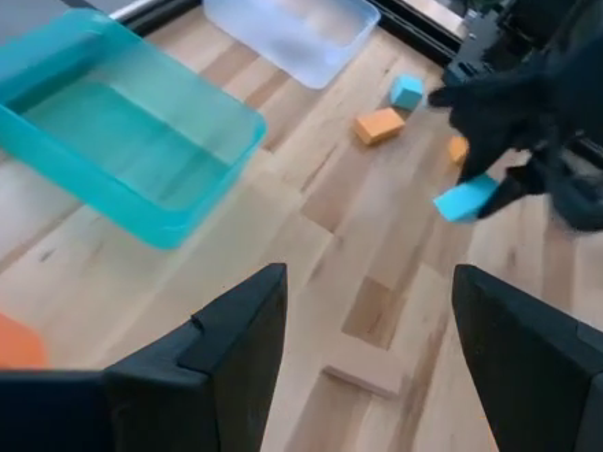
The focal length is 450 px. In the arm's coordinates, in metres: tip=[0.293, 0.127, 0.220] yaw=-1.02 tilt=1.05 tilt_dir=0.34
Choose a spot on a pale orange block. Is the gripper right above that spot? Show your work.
Pale orange block: pixel (359, 363)
Spot straight below the gripper: (225, 450)
Gap right in the picture: about 0.093 m
Gap up in the picture: about 0.065 m
Picture right, in the arm's axes = (cos(yaw), sin(yaw)) = (cos(-1.02), sin(-1.02)) = (0.523, -0.852)
Picture up, in the arm's axes = (-sin(yaw), cos(yaw)) = (0.852, 0.523)
Move = gap right * picture right + gap up * picture up = 0.093 * (0.523, -0.852) + 0.065 * (0.852, 0.523) = (0.104, -0.045) m
Goal = tip + move = (0.293, 0.127) + (0.104, -0.045) = (0.397, 0.082) m
Distance to move = sqrt(0.104^2 + (-0.045)^2) = 0.113 m
Lined up (within 0.02 m)? 0.113 >= 0.02, so no
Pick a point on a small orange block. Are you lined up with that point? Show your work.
Small orange block: pixel (378, 125)
Spot straight below the gripper: (225, 450)
Gap right in the picture: about 0.115 m
Gap up in the picture: about 0.329 m
Picture right, in the arm's axes = (cos(yaw), sin(yaw)) = (cos(-1.02), sin(-1.02)) = (0.523, -0.852)
Picture up, in the arm's axes = (-sin(yaw), cos(yaw)) = (0.852, 0.523)
Move = gap right * picture right + gap up * picture up = 0.115 * (0.523, -0.852) + 0.329 * (0.852, 0.523) = (0.340, 0.074) m
Goal = tip + move = (0.293, 0.127) + (0.340, 0.074) = (0.633, 0.201) m
Distance to move = sqrt(0.340^2 + 0.074^2) = 0.348 m
Lined up (within 0.02 m)? 0.348 >= 0.02, so no
